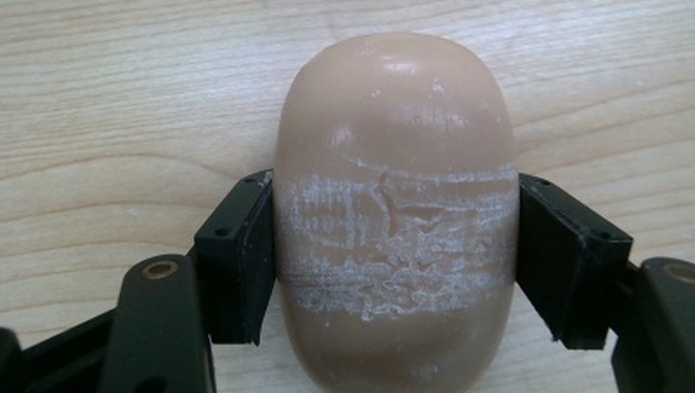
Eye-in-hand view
- I'd like the distance from the camera to pixel x=318, y=296.
- It's about 7.3 cm away.
- How far would I have to move to get from pixel x=538, y=142 to pixel x=534, y=66 in a straight line?
- 2.2 cm
- How much distance separates the camera from pixel x=201, y=257?
- Depth: 6.6 cm.
- what depth is pixel x=402, y=355 at
- It's roughly 7.4 cm from the lens.
